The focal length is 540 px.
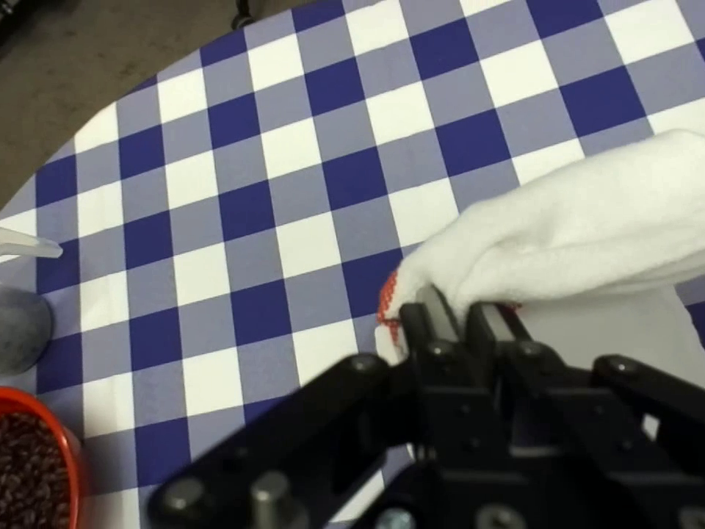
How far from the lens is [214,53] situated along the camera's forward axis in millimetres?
477

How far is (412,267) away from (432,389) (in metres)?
0.074

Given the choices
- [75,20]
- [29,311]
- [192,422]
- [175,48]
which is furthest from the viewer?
[75,20]

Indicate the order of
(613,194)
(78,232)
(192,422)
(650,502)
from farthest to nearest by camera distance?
(78,232) > (192,422) > (613,194) > (650,502)

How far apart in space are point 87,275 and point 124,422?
13.0 cm

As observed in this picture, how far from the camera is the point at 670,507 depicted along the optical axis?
0.075 meters

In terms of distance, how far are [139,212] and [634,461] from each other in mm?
438

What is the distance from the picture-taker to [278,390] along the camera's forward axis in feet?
1.249

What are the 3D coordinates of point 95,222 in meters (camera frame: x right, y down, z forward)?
(-0.222, -0.037, 0.466)

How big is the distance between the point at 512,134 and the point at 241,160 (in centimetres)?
21.3

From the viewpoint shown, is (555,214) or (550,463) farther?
(555,214)

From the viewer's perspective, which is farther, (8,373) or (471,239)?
(8,373)

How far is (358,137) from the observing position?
41.6cm

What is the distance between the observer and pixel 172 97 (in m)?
0.478

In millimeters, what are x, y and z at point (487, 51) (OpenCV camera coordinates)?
(101, -159, 404)

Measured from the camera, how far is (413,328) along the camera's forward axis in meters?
0.152

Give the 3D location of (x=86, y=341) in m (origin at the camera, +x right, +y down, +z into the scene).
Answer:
(-0.216, 0.062, 0.437)

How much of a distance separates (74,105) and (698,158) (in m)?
1.727

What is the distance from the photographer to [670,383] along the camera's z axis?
0.117m

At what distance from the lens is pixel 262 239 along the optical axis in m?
0.416

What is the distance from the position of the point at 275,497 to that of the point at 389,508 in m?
0.018

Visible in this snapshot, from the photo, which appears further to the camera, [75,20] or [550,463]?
[75,20]

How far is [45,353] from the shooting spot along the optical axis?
44.5 centimetres
